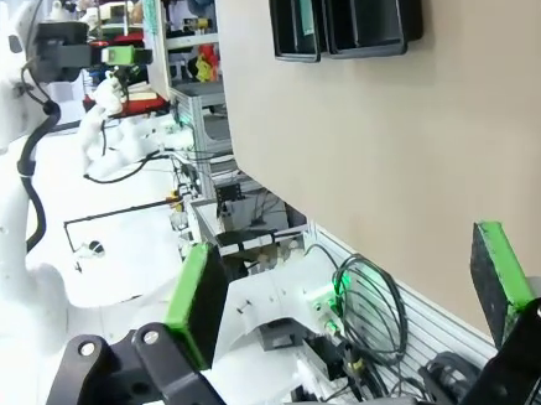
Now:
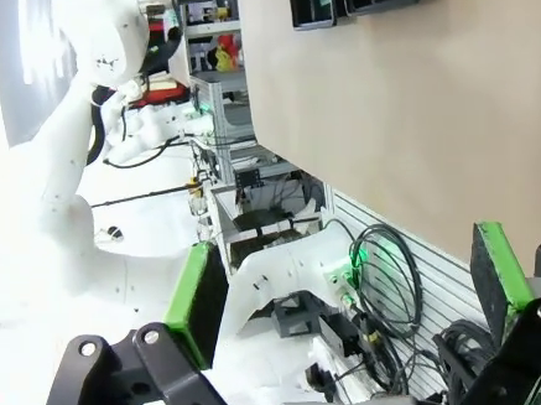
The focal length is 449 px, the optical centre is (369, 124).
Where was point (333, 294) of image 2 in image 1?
[317, 320]
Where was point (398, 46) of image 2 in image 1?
[382, 90]
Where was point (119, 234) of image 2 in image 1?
[100, 249]
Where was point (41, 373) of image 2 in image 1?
[25, 386]
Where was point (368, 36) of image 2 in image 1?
[353, 76]
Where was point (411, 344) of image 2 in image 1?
[396, 372]
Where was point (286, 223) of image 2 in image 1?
[268, 237]
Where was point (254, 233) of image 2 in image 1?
[235, 248]
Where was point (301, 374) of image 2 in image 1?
[286, 396]
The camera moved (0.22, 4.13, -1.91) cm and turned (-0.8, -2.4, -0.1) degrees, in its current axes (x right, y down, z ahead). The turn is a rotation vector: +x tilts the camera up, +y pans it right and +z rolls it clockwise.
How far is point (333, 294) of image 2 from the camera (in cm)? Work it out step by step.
In image 1: (317, 320)
Lens distortion: too large to triangulate
Estimated depth ~ 97.1 cm
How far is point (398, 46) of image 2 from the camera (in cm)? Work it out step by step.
In image 1: (382, 90)
Lens distortion: small
Without the rotation = (382, 90) rotated by (0.8, 2.4, 0.1) degrees = (401, 84)
Disparity in y = 84 - 46 = 38 px
Pixels from centre = 84 - 124 = -40 px
Depth = (focal length * move down - pixels from centre * move ahead) / disparity = (449 * 4.13 - (-40) * (-1.91)) / 38 = (1854.37 - 76.4) / 38 = 1777.97 / 38 = 46.8 cm
